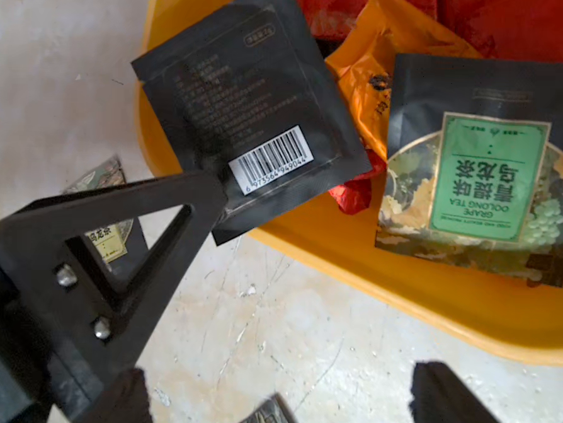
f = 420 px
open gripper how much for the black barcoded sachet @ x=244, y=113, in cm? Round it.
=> Just about 8 cm.
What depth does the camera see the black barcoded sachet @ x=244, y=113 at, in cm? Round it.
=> It's about 19 cm away.
